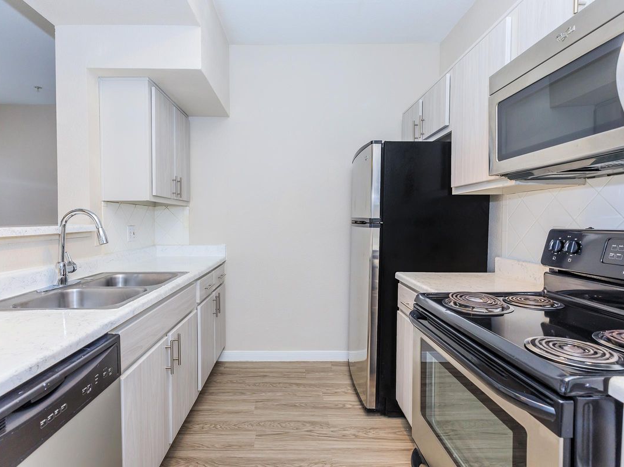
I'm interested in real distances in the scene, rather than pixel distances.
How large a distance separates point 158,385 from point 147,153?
1.38 metres

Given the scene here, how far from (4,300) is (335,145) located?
7.78 ft

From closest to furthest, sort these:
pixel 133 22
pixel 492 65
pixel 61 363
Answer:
pixel 61 363 → pixel 492 65 → pixel 133 22

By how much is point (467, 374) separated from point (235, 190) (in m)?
2.34

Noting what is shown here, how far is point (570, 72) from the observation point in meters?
1.07

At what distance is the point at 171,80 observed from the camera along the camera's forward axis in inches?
85.4

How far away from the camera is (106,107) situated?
2.14 meters

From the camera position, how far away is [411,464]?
1.70 meters

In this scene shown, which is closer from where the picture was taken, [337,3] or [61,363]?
[61,363]

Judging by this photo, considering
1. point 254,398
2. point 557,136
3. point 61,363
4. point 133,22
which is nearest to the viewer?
point 61,363

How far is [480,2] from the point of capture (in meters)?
2.33

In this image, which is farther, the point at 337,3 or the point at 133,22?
the point at 337,3

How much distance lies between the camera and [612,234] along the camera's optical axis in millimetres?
1246

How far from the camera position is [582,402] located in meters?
0.71

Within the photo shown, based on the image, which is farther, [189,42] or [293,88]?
[293,88]

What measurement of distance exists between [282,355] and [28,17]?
285cm

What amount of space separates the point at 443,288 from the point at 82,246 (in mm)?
1899

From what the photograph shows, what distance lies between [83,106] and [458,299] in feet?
7.34

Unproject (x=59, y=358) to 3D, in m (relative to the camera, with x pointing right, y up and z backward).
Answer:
(-0.61, -0.30, -0.84)

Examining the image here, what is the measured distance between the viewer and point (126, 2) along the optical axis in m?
1.77

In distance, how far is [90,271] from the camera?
1951 mm

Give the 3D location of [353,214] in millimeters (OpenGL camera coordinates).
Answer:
(306, 140, -2613)

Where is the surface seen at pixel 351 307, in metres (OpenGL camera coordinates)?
(0.30, -0.58, -2.72)
